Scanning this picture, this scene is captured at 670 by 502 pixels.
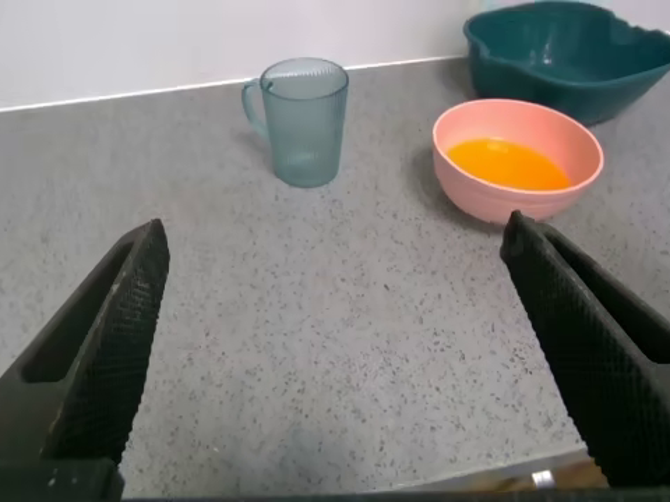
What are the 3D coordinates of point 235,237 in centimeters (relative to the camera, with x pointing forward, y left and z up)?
(43.3, 9.7, 1.3)

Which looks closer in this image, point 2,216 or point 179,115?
point 2,216

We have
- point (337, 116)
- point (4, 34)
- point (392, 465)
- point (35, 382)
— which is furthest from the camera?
point (4, 34)

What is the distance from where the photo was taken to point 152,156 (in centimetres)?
51.9

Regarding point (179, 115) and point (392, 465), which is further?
point (179, 115)

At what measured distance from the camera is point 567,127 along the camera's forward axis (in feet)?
1.458

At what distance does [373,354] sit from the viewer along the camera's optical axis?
35.1 centimetres

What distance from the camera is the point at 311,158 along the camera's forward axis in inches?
17.76

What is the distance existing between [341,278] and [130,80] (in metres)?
0.439

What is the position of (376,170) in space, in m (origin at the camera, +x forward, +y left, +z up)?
(0.505, -0.045, 0.089)

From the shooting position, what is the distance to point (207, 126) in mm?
564

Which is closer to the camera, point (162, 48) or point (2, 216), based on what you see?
point (2, 216)

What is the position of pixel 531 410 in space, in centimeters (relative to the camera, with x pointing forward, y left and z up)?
(32.6, -13.7, -11.2)

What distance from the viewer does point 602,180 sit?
19.55 inches

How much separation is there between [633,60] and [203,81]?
0.555 m

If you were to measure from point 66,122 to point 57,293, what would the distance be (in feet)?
0.987

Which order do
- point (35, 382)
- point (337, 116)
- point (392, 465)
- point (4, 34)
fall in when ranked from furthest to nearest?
point (4, 34), point (337, 116), point (392, 465), point (35, 382)

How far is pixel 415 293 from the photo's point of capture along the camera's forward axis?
1.289 ft

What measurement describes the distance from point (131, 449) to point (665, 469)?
1.011ft

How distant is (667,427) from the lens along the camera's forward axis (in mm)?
75

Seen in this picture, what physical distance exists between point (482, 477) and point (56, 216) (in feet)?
1.483

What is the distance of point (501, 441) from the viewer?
1.019 ft

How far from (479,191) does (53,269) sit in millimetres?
389
